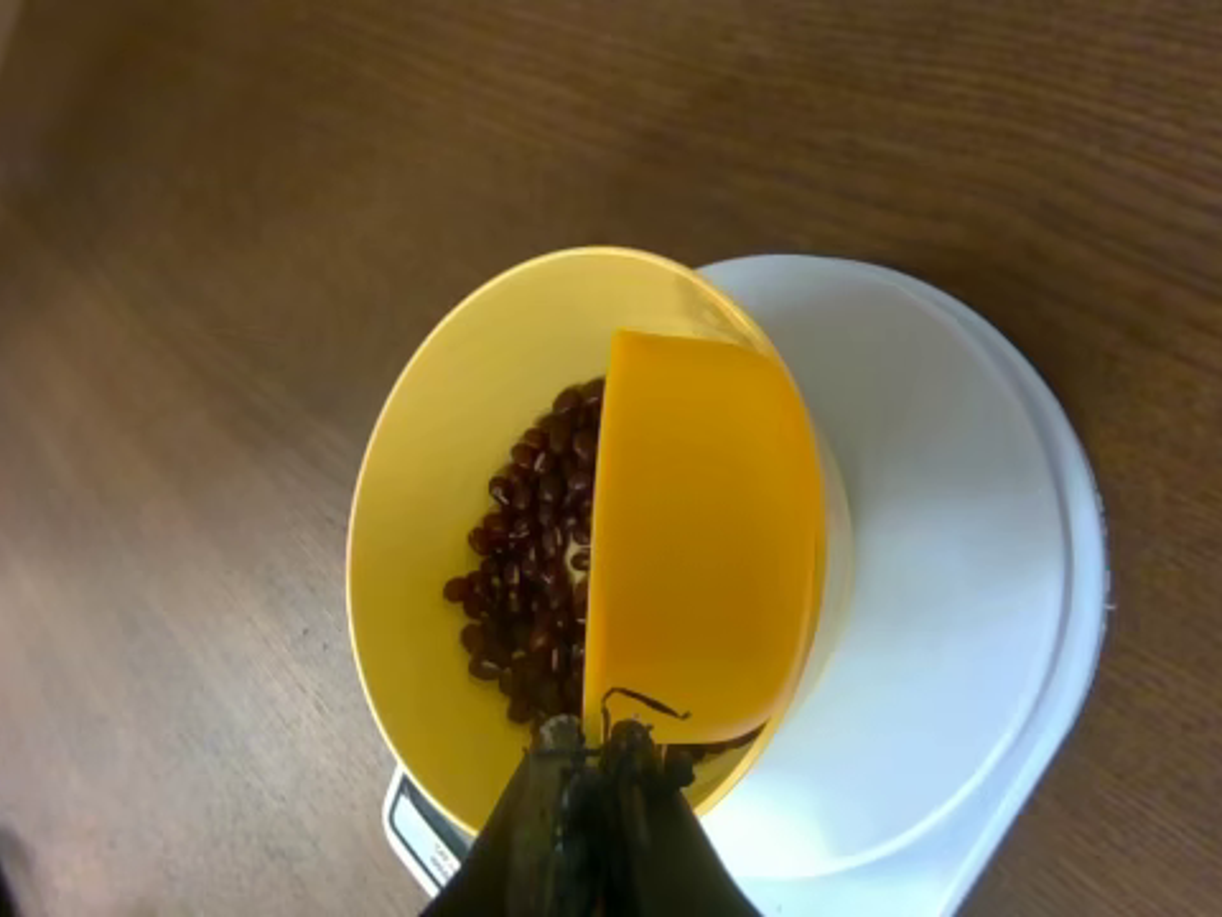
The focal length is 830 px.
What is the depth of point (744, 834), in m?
0.179
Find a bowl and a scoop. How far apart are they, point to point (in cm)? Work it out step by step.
Bowl: pixel (518, 345), depth ≈ 19.0 cm
Scoop: pixel (709, 513), depth ≈ 12.4 cm
Offset in the image plane ≈ 4.9 cm
Depth offset = 19.0 - 12.4 = 6.6 cm
Distance = √(offset in the image plane² + depth offset²) = √(4.9² + 6.6²) = 8.2 cm
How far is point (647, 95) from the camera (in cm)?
27.7
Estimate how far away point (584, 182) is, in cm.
28.7
